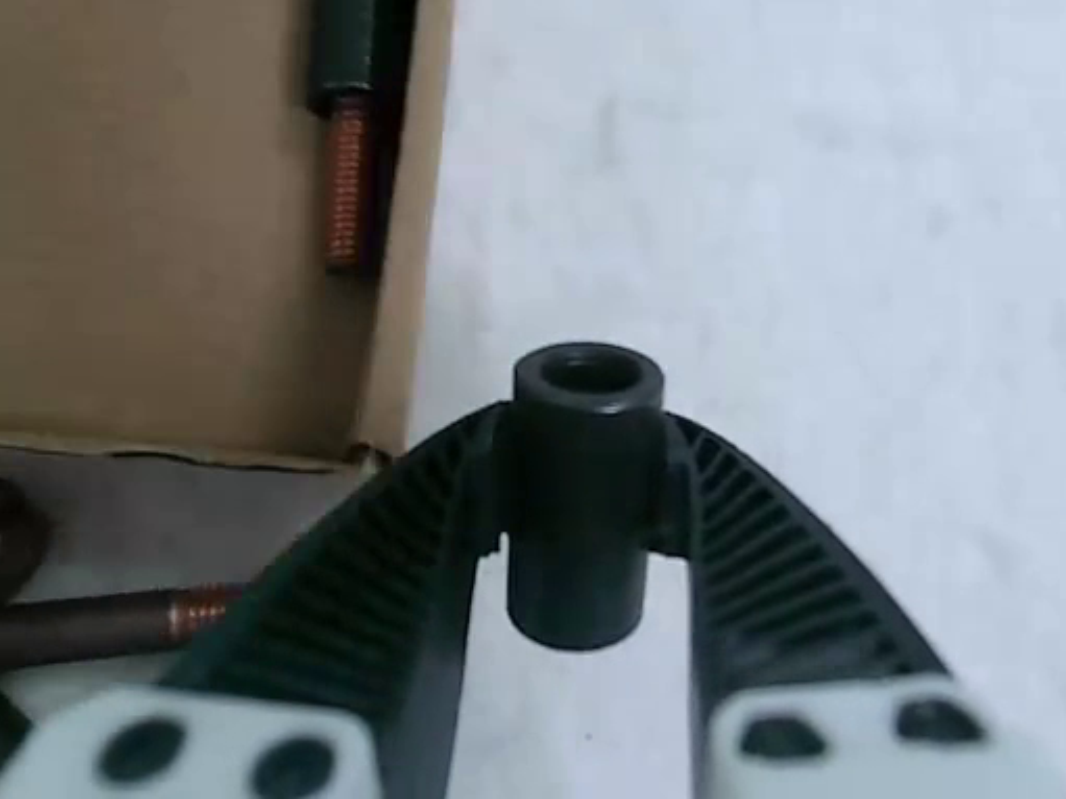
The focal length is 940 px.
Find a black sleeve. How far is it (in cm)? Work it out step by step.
Pixel: (583, 497)
Endpoints: (595, 343), (595, 649)
Span in pixels = 649 - 343 = 306 px
True span ~ 4.2 cm
Depth = focal length * true span / span in pixels = 940 * 4.2 / 306 = 12.9 cm
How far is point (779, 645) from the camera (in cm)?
8.9
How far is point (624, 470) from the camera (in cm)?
12.1
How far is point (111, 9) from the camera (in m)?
0.182
